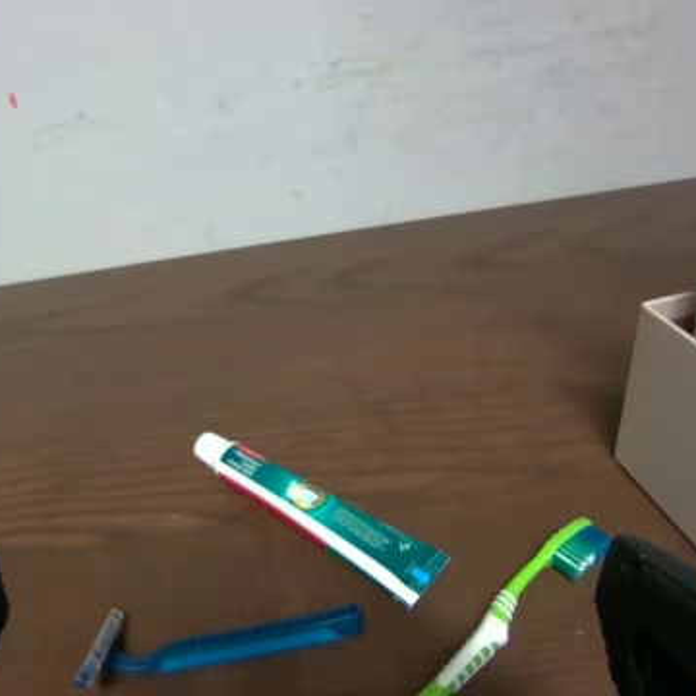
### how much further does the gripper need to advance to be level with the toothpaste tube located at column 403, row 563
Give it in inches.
About 5.3 inches along the axis.

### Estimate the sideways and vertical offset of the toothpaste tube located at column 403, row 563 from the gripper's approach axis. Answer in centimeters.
You'd move 5.2 centimeters right and 13.3 centimeters down.

